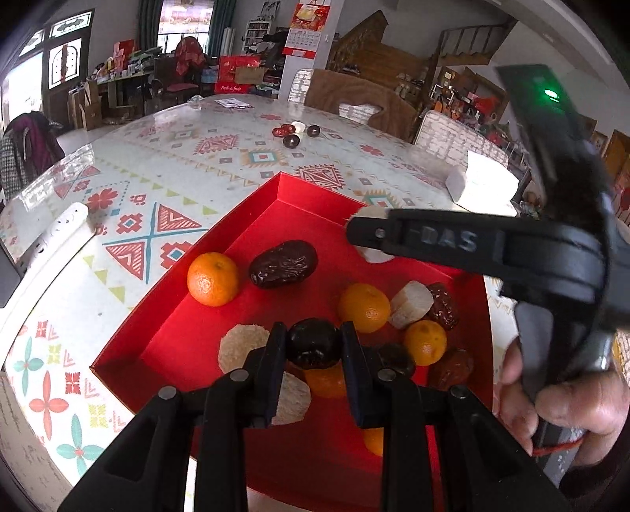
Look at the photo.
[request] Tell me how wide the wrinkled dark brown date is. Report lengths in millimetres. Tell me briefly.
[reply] roughly 30 mm
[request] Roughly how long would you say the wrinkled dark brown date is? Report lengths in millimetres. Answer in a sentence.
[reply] It comes to about 52 mm.
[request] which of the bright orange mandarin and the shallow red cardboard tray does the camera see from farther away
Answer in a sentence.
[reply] The shallow red cardboard tray sits farther back.
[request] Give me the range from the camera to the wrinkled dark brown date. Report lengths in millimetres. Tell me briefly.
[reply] Close to 168 mm.
